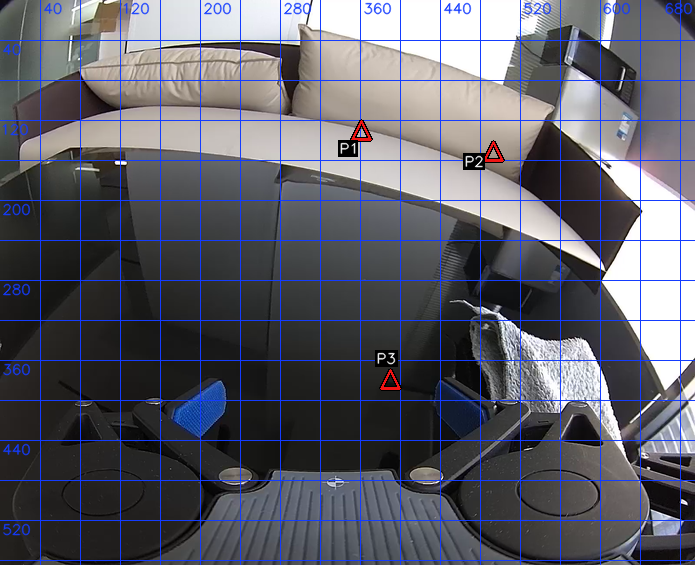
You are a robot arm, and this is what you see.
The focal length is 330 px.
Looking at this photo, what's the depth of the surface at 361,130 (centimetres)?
99.8
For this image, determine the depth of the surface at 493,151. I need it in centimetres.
101.2
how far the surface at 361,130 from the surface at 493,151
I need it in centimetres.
50.5
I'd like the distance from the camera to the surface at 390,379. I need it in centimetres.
21.1
